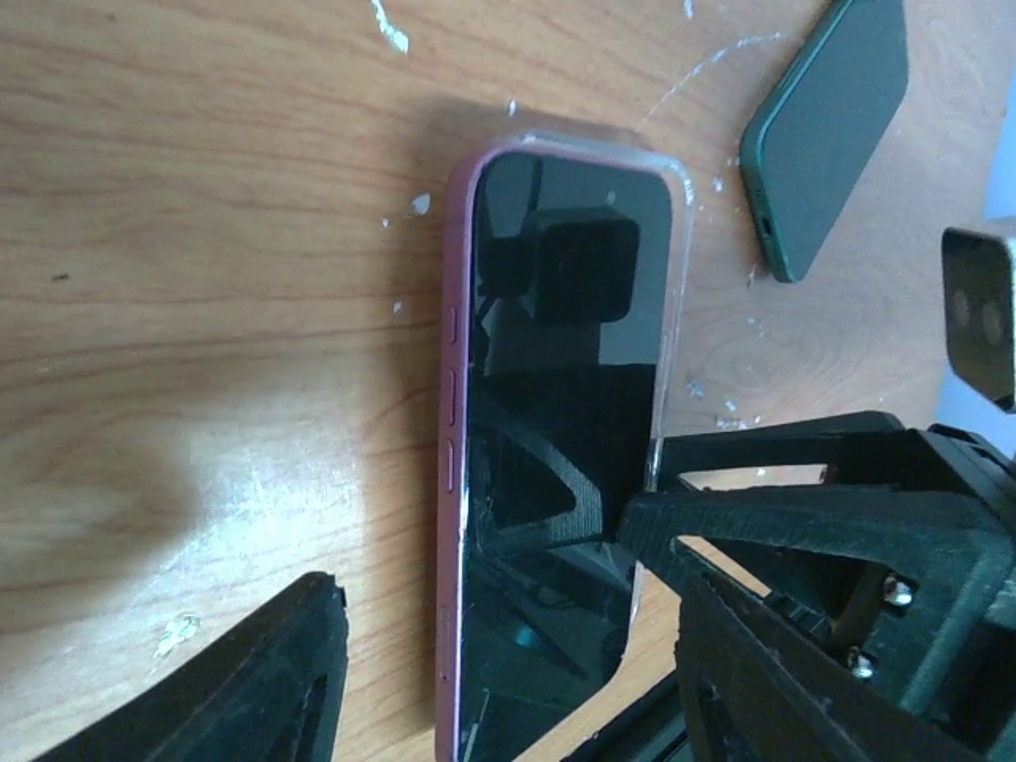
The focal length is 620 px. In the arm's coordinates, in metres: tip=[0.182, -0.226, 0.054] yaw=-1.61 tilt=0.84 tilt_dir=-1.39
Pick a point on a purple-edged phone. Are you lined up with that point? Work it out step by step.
Purple-edged phone: pixel (559, 234)
Where the gripper would land, going straight down: (342, 515)
Offset right in the image: about 0.049 m
Offset up in the image: about 0.054 m
Image right, in the arm's axes = (cos(yaw), sin(yaw)) = (cos(-1.61), sin(-1.61)) = (-0.039, -0.999)
Image up, in the arm's axes = (-sin(yaw), cos(yaw)) = (0.999, -0.039)
Move = offset right * image right + offset up * image up = 0.049 * (-0.039, -0.999) + 0.054 * (0.999, -0.039) = (0.052, -0.051) m
Target = tip + move = (0.182, -0.226) + (0.052, -0.051) = (0.234, -0.277) m
Length of the move = sqrt(0.052^2 + (-0.051)^2) = 0.073 m
Lined up (within 0.02 m)? 0.073 >= 0.02, so no
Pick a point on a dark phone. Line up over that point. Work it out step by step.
Dark phone: pixel (810, 142)
Where the gripper would land, going straight down: (342, 515)
Offset right in the image: about 0.203 m
Offset up in the image: about 0.083 m
Image right, in the arm's axes = (cos(yaw), sin(yaw)) = (cos(-1.61), sin(-1.61)) = (-0.039, -0.999)
Image up, in the arm's axes = (-sin(yaw), cos(yaw)) = (0.999, -0.039)
Move = offset right * image right + offset up * image up = 0.203 * (-0.039, -0.999) + 0.083 * (0.999, -0.039) = (0.075, -0.206) m
Target = tip + move = (0.182, -0.226) + (0.075, -0.206) = (0.257, -0.432) m
Length of the move = sqrt(0.075^2 + (-0.206)^2) = 0.219 m
Lined up before the move (within 0.02 m)? 0.219 >= 0.02, so no
